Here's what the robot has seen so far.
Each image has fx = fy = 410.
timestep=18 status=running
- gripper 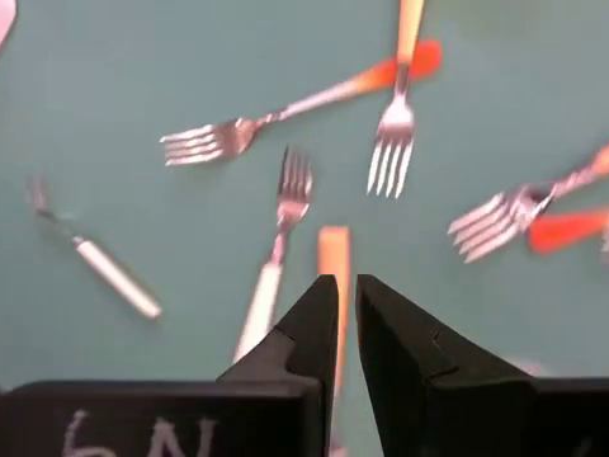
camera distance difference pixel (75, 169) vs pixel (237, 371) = 0.290 m
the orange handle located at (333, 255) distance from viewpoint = 0.274 m
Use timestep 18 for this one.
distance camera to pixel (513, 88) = 0.259 m
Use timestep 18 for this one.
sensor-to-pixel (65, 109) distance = 0.357 m
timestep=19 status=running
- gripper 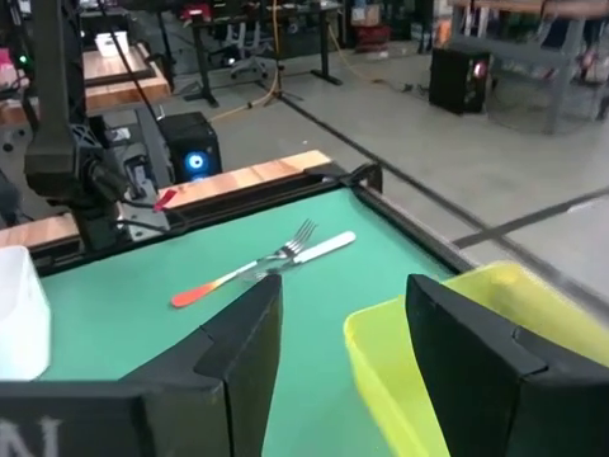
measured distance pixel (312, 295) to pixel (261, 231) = 0.157 m
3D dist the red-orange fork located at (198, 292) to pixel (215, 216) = 0.165 m
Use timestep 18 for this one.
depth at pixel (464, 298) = 0.262 m
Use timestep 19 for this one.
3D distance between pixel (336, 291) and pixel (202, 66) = 4.040 m
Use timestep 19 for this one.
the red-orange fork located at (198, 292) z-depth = 0.492 m
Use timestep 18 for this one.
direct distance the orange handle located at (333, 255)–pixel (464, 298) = 0.089 m
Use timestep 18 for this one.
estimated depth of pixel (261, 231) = 0.301 m
